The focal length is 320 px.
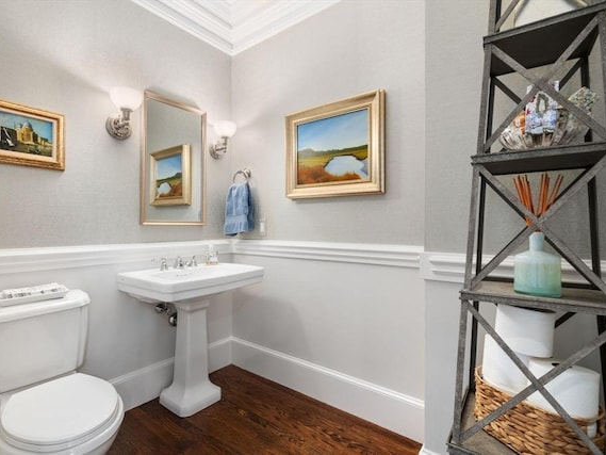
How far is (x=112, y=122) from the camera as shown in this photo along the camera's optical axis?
1.85 m

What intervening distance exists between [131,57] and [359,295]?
2.06 m

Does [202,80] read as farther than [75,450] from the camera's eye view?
Yes

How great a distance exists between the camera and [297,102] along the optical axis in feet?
7.35

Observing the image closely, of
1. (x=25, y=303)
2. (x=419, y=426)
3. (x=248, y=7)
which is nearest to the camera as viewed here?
(x=25, y=303)

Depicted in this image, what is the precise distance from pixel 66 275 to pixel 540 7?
2254 millimetres

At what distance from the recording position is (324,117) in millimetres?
2085

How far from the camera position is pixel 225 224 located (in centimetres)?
245

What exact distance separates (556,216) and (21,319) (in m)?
2.14

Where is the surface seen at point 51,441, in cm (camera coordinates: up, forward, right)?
(-71, 102, -83)

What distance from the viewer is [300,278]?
2.23 metres

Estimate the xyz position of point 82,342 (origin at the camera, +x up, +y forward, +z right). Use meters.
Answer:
(-0.57, 1.53, -1.09)

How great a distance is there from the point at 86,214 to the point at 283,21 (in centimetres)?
184

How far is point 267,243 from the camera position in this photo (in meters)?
2.39

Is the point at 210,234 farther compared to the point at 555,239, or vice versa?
the point at 210,234

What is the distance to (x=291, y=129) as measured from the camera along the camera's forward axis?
7.36 feet

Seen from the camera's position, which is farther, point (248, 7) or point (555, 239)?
point (248, 7)

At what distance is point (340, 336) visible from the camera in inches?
80.2

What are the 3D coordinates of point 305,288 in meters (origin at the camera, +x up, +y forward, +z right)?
(-0.42, 2.21, 0.01)

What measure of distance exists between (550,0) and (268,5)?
1.89 m

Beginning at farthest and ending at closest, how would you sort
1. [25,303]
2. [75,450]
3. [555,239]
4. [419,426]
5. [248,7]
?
[248,7] > [419,426] > [25,303] > [75,450] > [555,239]

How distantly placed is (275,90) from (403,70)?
96 centimetres

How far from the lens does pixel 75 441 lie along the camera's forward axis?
41.0 inches
